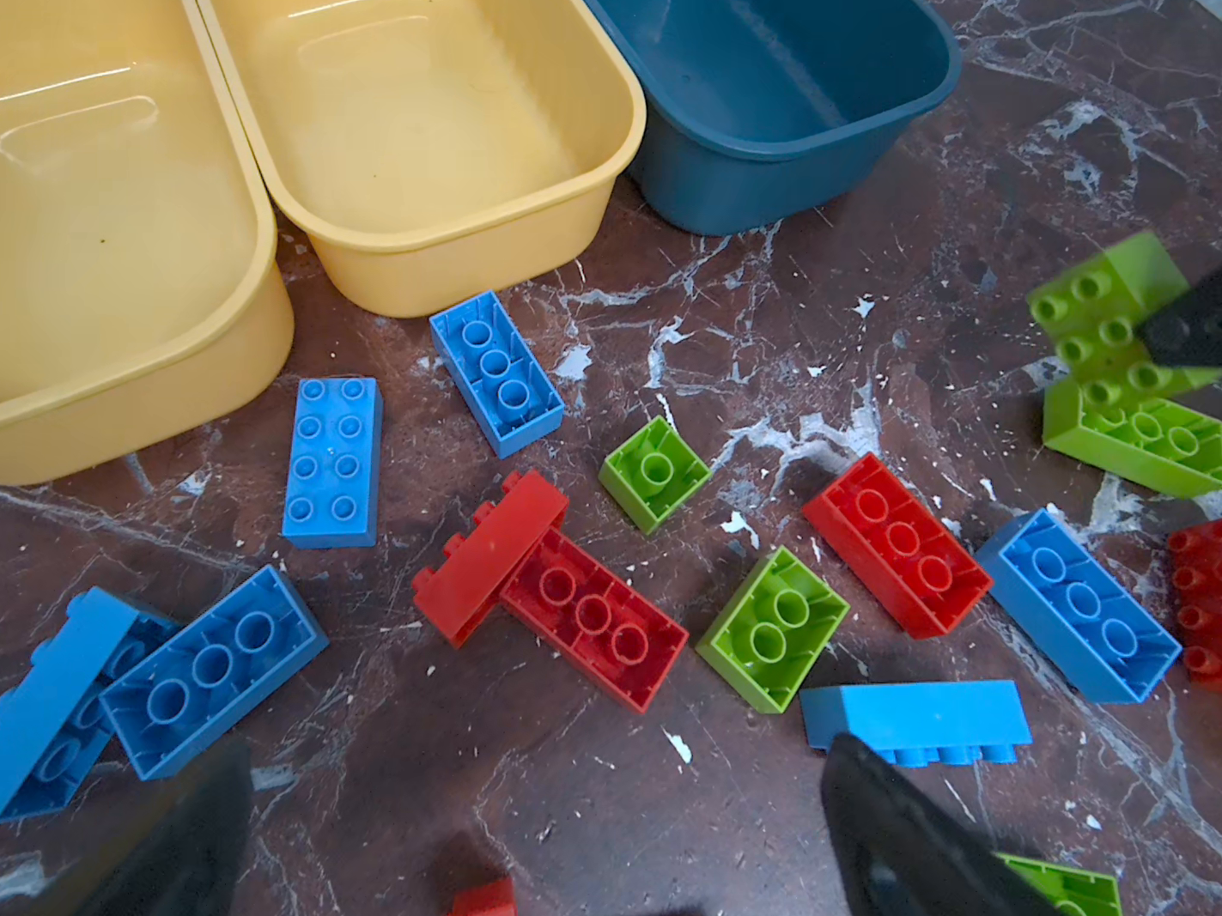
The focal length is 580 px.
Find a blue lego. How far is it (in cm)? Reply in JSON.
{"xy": [249, 644], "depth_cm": 20.5}
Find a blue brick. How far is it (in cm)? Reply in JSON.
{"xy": [1079, 615], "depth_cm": 22.3}
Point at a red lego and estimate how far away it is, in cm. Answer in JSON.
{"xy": [913, 565], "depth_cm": 23.0}
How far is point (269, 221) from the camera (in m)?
0.214
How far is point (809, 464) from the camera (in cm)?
26.5
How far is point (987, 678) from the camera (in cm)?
23.4
